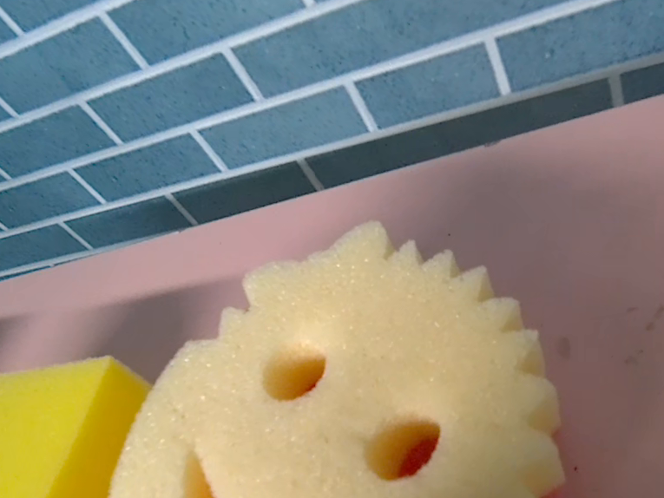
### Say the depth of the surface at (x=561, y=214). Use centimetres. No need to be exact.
18 cm

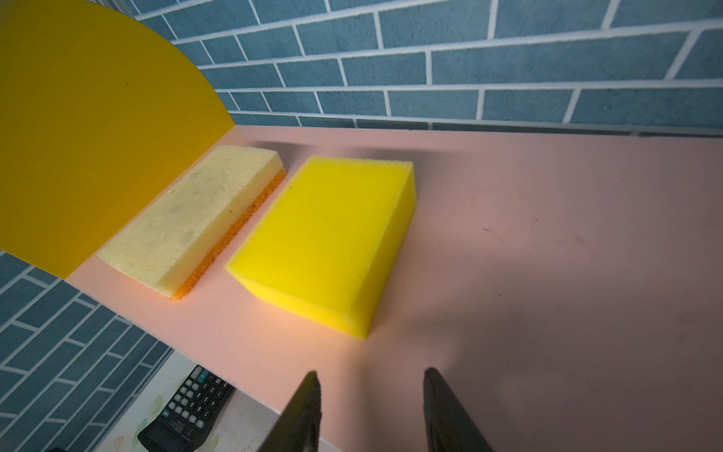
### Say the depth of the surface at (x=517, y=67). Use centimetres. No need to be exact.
27 cm

